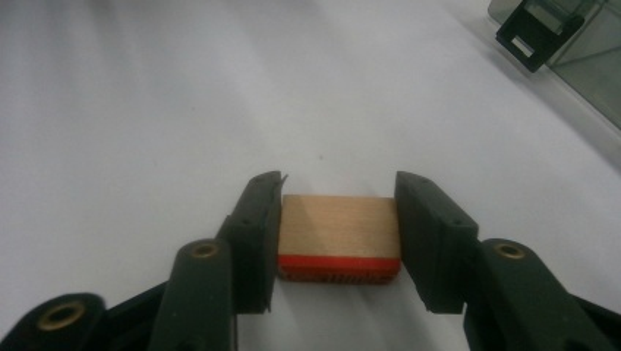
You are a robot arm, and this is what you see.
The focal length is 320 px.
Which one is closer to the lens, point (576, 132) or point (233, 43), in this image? point (576, 132)
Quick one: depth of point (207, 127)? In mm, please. 135
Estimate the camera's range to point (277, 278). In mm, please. 103
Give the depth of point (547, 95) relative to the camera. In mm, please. 145
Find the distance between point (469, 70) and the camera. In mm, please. 154
